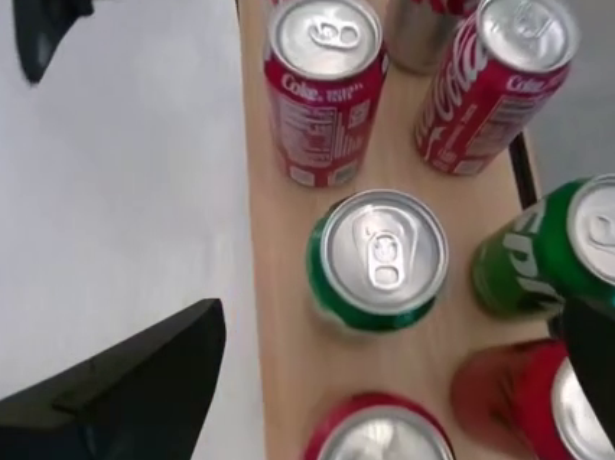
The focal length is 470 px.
Q1. left or right of the gripper, the red Coca-Cola can near column 501, row 74?
A1. Right.

Q2. How far must I push the gripper forward so the fingertips line up with the green can near column 376, row 244?
A2. 87 millimetres.

Q3. What forward advance puts the fingertips level with the red cola can near column 520, row 404?
A3. 72 millimetres.

Q4. which direction should the robot hand go, and how much, to face the red cola can near column 520, row 404 straight on
A4. Right by 67 millimetres and down by 83 millimetres.

Q5. How far forward along the tool axis does the red Coca-Cola can near column 501, row 74 sit relative to the gripper's fingertips?
A5. 151 millimetres.

